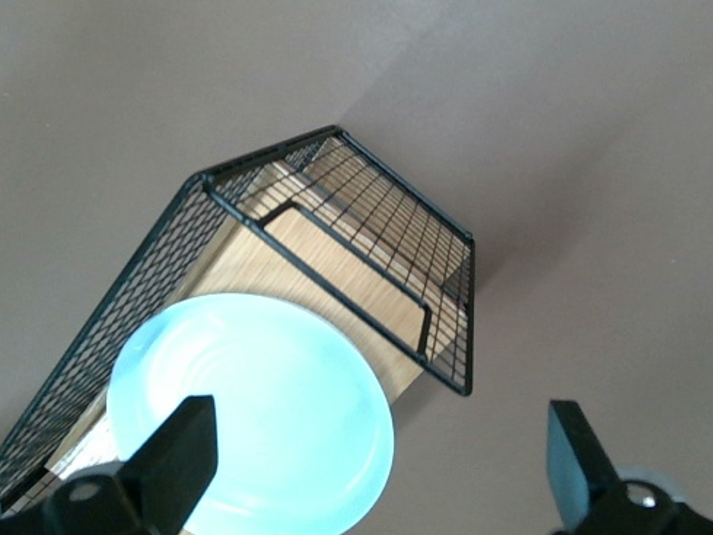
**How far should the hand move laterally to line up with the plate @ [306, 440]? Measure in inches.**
2.6 in left, more or less.

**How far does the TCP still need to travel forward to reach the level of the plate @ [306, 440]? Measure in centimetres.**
About 19.8 cm.

